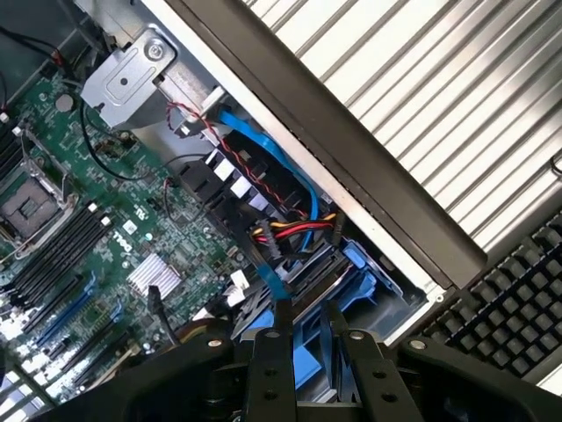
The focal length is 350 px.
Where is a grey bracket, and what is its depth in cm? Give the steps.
Location: (121, 85)
Edge pixels: (98, 109), (166, 41)
Size in pixels = sqrt((166 - 98)^2 + (109 - 41)^2) = 96 px
True size ≈ 8.1 cm
Distance = focal length * true size / size in pixels = 350 * 8.1 / 96 = 29.5 cm
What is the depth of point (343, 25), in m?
0.386
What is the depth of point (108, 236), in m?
0.387
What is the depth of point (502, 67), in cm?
38.4
